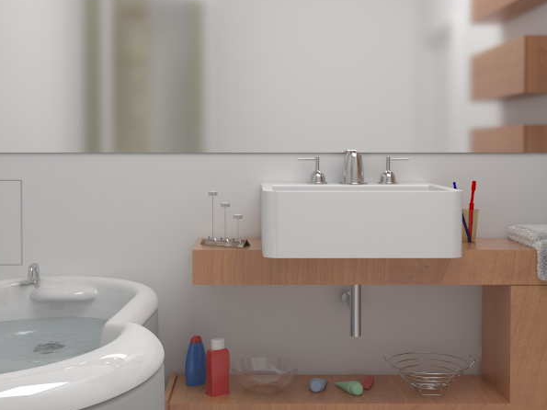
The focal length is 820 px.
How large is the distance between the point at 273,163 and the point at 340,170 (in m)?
0.26

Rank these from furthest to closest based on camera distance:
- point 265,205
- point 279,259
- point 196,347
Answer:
point 196,347 → point 279,259 → point 265,205

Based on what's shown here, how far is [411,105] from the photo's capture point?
3.17 meters

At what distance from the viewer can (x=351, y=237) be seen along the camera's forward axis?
266cm

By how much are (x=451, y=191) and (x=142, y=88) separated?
126 centimetres

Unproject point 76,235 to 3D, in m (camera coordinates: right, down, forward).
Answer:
(-0.77, 0.12, 3.18)

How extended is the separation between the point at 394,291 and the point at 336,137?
0.65m

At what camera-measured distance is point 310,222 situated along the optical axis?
2653 millimetres

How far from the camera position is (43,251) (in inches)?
125

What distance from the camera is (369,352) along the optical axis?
3250 mm

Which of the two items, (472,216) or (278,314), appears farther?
(278,314)

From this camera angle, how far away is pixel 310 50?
3.14 metres

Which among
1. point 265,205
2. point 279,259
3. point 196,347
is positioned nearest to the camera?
point 265,205

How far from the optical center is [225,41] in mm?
3132

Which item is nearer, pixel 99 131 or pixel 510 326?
pixel 510 326

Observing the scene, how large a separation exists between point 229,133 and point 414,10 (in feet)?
2.83

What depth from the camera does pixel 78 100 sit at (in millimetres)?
3134

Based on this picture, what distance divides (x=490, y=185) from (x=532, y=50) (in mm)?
549

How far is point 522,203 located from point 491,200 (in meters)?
0.12

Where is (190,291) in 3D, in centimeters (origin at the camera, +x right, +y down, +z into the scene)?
(-32, 34, 321)

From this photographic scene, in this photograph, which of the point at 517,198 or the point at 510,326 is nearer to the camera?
the point at 510,326

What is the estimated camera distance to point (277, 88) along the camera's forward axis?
10.3ft

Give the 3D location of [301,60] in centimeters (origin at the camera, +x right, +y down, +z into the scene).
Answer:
(11, -56, 315)
